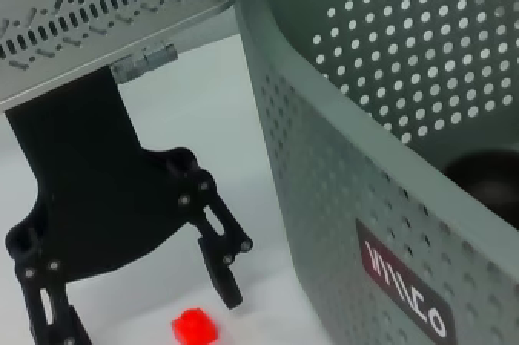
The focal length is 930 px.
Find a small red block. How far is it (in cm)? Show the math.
Position in the image: (195, 330)
Edge pixels: (180, 342), (209, 319)
Span in pixels = √((209 − 180)² + (342 − 319)²) = 37 px
Physical span ≈ 1.7 cm
Distance from the camera = focal length × physical span / span in pixels = 930 × 1.7 / 37 = 42.7 cm
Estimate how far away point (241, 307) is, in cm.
44.1
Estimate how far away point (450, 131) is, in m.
0.489
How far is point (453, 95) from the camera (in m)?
0.480
